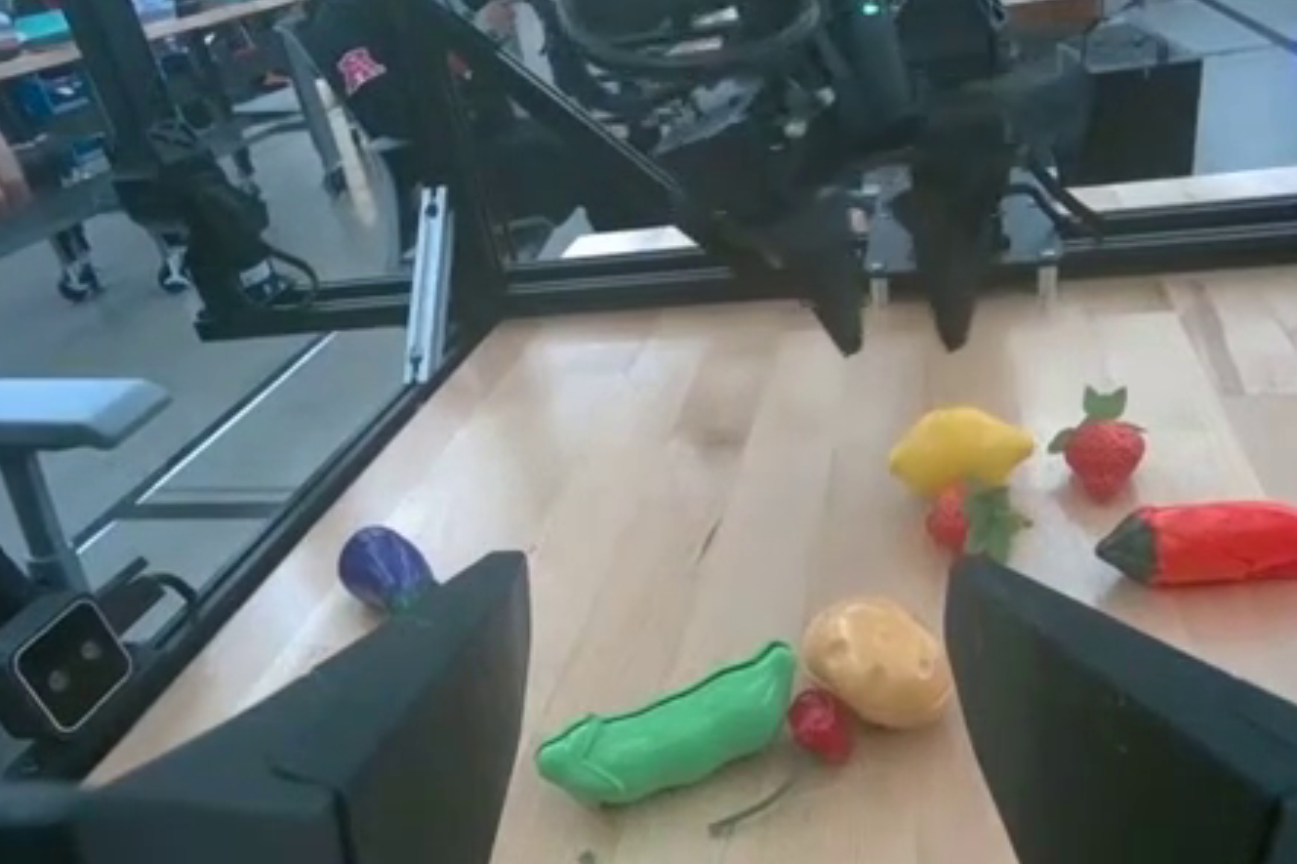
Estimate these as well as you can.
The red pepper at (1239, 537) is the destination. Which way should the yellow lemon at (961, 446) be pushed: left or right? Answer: right
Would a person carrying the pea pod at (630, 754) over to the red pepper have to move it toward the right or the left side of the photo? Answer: right
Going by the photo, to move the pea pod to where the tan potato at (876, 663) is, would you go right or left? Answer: right
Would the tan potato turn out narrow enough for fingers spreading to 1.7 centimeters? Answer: No.
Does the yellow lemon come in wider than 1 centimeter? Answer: Yes.
